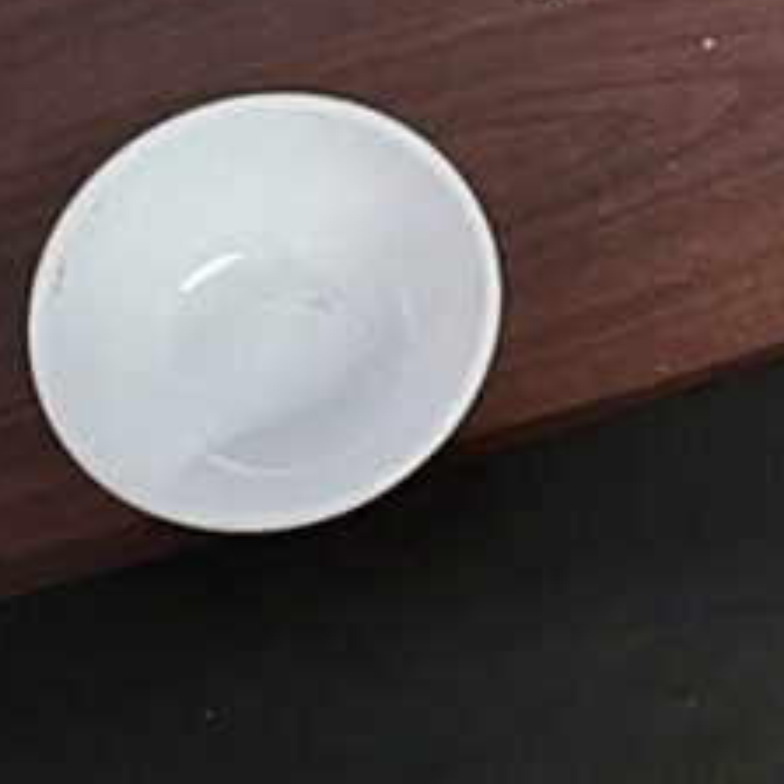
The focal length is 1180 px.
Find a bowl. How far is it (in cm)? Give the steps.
Pixel: (260, 334)
Edge pixels: (29, 313), (498, 313)
Size in the image = 498 − 29 = 469 px
True size ≈ 11.7 cm
Depth = focal length × true size / size in the image = 1180 × 11.7 / 469 = 29.4 cm
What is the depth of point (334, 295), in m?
0.324
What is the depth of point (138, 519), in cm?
31.6
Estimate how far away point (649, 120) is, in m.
0.361
